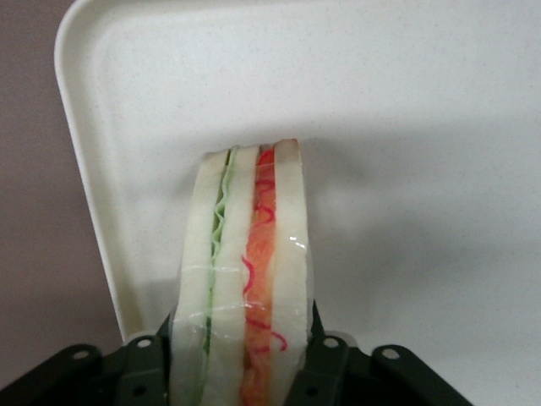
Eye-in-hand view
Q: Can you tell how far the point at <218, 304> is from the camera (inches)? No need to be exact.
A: 4
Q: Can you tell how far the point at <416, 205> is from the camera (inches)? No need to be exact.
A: 7
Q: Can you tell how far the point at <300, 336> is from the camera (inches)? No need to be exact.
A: 4
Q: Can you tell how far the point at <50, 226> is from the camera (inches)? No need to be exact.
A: 7
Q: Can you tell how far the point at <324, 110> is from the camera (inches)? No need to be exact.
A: 6
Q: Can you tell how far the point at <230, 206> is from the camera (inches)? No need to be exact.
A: 5
